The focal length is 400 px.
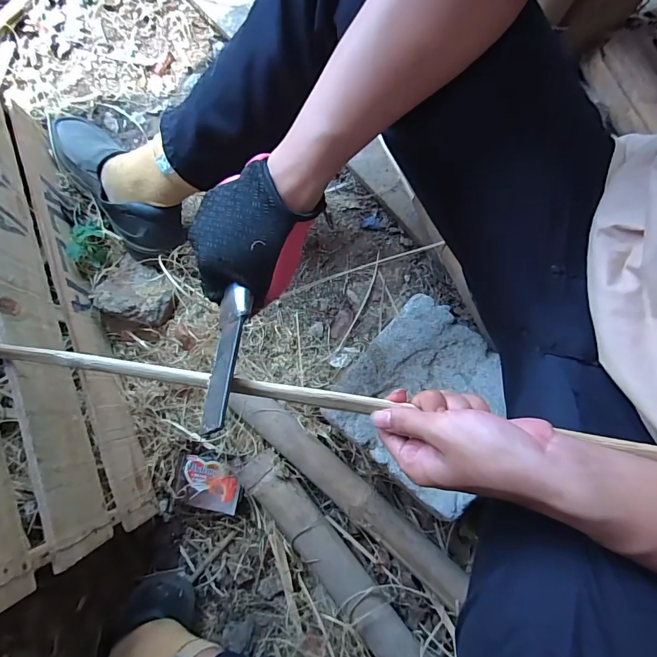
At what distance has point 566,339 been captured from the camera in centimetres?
33.8

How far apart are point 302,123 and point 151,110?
0.503 m

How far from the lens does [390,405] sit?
0.311 m

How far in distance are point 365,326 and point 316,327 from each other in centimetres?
7.1

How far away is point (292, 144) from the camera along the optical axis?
1.040 feet

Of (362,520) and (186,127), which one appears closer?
(186,127)

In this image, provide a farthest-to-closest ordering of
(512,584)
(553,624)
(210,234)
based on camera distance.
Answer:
(210,234), (512,584), (553,624)

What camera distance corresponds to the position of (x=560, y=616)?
0.837 ft

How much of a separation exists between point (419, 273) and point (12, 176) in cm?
53.1

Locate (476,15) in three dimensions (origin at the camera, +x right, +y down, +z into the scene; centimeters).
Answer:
(9.9, -21.1, 27.4)

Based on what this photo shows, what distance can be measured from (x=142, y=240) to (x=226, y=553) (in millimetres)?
442

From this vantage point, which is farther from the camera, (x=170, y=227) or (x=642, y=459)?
(x=170, y=227)

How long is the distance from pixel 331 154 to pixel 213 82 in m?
0.222

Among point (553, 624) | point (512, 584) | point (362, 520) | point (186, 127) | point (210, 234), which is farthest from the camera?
point (362, 520)

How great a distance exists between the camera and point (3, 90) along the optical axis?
0.648 meters

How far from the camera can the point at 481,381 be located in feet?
1.544

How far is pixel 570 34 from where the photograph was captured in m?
0.517

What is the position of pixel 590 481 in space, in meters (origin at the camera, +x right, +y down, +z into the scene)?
(0.154, 0.090, 0.240)

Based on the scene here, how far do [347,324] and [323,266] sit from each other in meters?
0.096

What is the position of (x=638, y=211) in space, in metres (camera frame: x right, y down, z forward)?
(0.230, -0.088, 0.304)

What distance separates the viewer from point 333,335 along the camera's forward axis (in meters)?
0.591

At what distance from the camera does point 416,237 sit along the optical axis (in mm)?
611

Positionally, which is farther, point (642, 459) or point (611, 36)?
point (611, 36)
